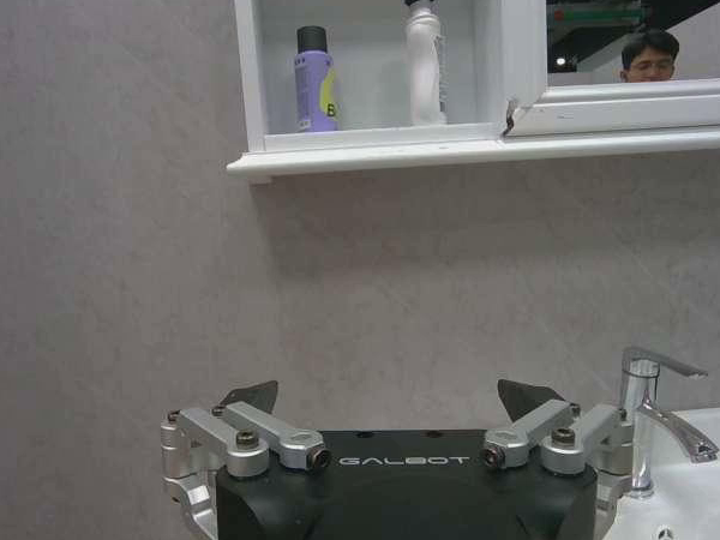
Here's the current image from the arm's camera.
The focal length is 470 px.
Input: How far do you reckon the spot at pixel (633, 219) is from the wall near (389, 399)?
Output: ~41.2 cm
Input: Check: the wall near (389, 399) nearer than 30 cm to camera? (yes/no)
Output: no
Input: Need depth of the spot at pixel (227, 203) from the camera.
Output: ~59.8 cm
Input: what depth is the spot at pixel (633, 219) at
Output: ~63.2 cm
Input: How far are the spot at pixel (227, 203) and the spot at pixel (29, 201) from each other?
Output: ~24.4 cm
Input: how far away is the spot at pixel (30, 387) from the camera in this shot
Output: ~60.8 cm
